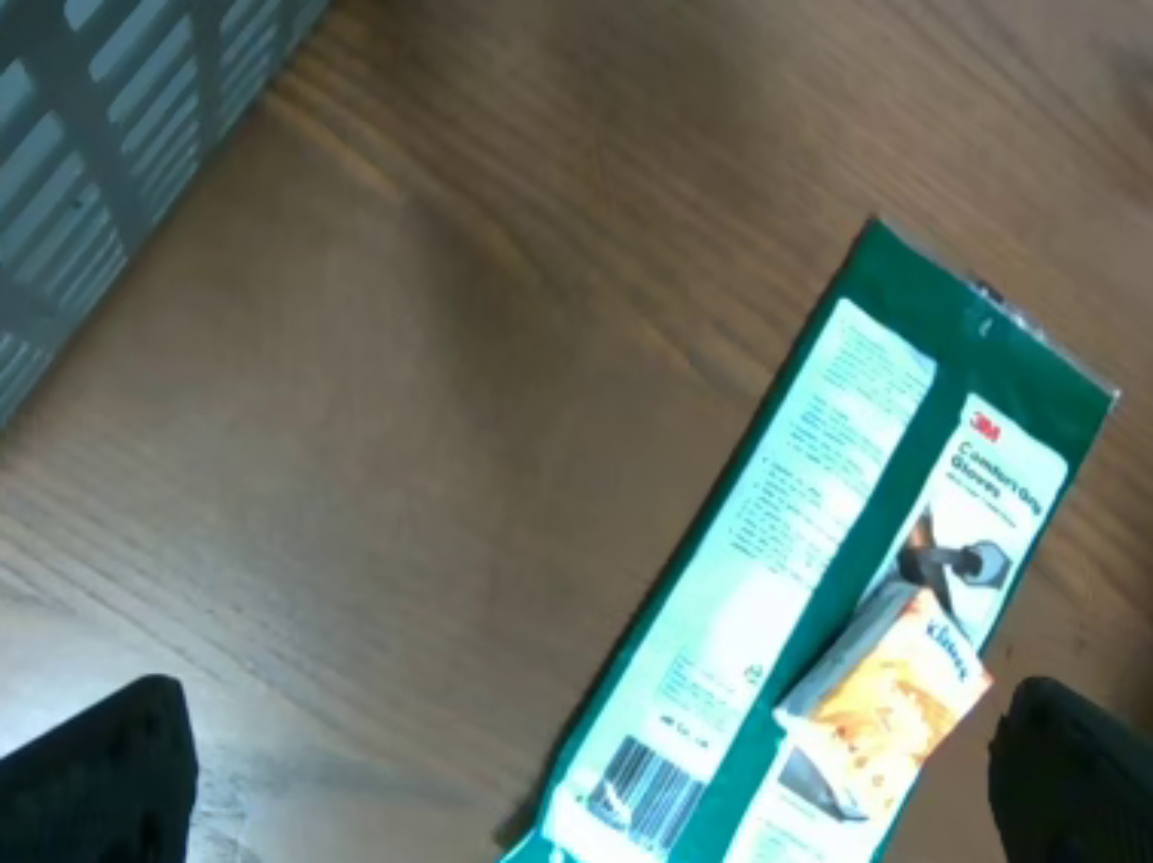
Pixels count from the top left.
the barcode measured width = 4 cm
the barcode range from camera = 36 cm
